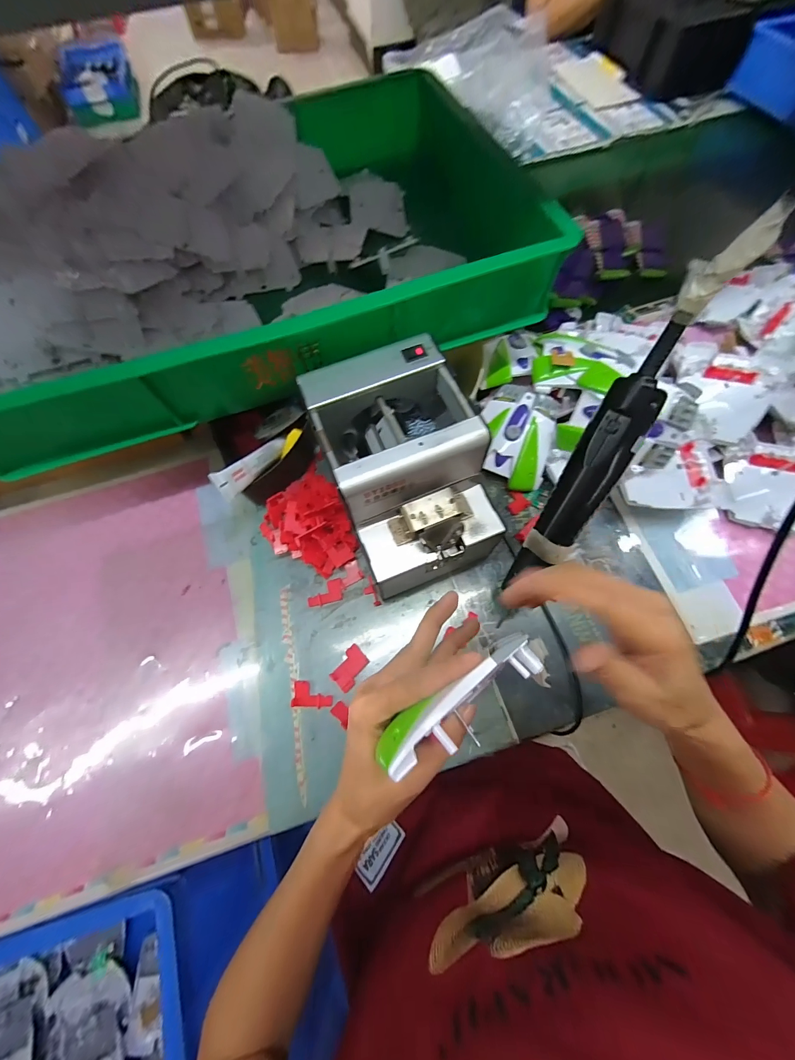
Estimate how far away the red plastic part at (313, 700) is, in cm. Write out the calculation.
Endpoints: (292, 695), (333, 697)
Physical span ~ 3.9 cm
Apparent span = sqrt((333 - 292)**2 + (697 - 695)**2) = 41 px
Focal length ~ 360 px
Depth = focal length * physical span / apparent span = 360 * 3.9 / 41 = 34.2 cm
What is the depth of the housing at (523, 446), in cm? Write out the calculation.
Endpoints: (517, 386), (517, 492)
Physical span ~ 12.0 cm
Apparent span = 492 - 386 = 106 px
Depth = focal length * physical span / apparent span = 360 * 12.0 / 106 = 40.8 cm
